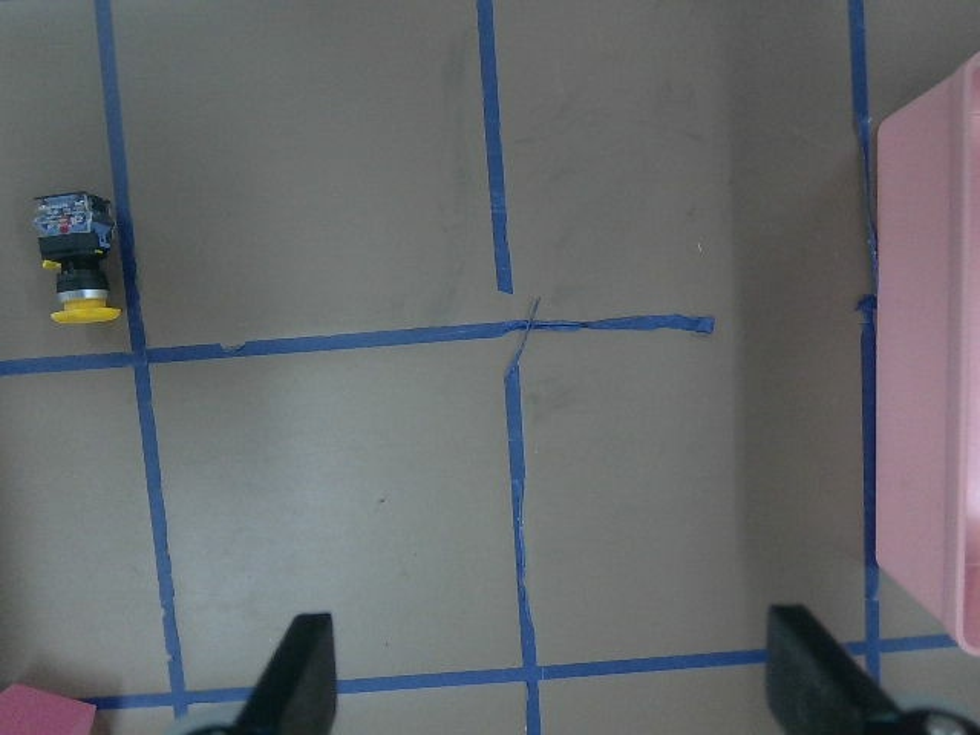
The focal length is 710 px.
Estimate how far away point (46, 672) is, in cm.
48.6
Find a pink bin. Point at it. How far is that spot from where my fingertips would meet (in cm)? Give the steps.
Where the fingertips would meet: at (546, 626), depth: about 16.0 cm
Pink bin: at (930, 138), depth: about 39.1 cm
Forward = object depth - fingertip depth = 39.1 - 16.0 = 23.1 cm
Right of the fingertips: about 22.9 cm
Down from the fingertips: about -18.6 cm
Straight-line distance = sqrt(forward^2 + right^2 + down^2) = sqrt(23.1^2 + 22.9^2 + (-18.6)^2) = 37.5 cm
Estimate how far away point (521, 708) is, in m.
0.49
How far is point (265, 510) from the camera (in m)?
0.47
